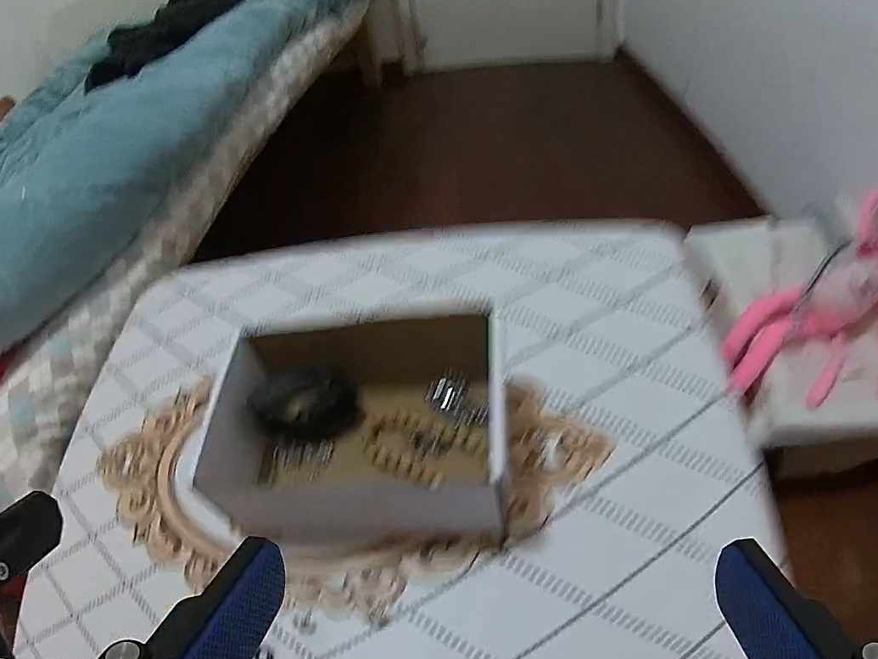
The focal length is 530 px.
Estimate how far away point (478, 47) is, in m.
1.84
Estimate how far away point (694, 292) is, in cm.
40.1
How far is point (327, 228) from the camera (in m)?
1.23
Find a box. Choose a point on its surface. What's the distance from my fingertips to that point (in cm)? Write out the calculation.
Where the fingertips would meet: at (503, 537), depth ≈ 12.9 cm
Box: at (397, 357), depth ≈ 33.9 cm
Forward = object depth − fingertip depth = 33.9 − 12.9 = 21.0 cm
Right of the fingertips ≈ -6.8 cm
Down from the fingertips ≈ -5.9 cm
Total distance = √(forward² + right² + down²) = √(21.0² + (-6.8)² + (-5.9)²) = 22.8 cm
